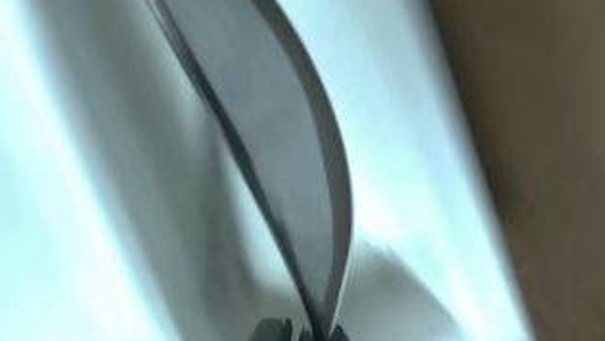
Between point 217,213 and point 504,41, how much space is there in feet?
0.50

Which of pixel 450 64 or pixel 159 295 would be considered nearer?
pixel 159 295

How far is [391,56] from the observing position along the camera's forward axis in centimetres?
21.6

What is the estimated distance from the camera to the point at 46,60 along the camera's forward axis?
0.756 feet

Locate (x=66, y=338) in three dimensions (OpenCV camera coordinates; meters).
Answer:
(-0.093, 0.065, 0.247)

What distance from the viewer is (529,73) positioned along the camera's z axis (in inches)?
11.37

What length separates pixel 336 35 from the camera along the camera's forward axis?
0.716ft

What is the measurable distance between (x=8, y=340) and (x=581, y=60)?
0.28 m

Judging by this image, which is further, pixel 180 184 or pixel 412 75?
pixel 180 184

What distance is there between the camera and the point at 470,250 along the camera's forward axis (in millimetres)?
231

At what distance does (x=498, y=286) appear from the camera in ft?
0.77

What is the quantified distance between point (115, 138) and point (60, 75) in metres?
0.03

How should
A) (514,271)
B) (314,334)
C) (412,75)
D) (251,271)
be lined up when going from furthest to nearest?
1. (514,271)
2. (251,271)
3. (412,75)
4. (314,334)

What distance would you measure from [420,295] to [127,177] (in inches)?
4.81

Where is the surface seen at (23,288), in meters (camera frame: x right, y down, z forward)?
(-0.107, 0.045, 0.241)

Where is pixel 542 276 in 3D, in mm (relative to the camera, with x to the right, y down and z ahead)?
(115, 50, 302)

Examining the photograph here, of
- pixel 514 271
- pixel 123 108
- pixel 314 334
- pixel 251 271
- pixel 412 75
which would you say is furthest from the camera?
pixel 514 271

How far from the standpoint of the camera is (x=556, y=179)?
298 mm

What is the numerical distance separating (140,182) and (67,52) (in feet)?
0.19

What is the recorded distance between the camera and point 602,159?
0.30 m

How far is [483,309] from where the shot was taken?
235 mm

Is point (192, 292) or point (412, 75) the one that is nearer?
point (412, 75)

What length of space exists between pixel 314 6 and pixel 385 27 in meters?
0.03
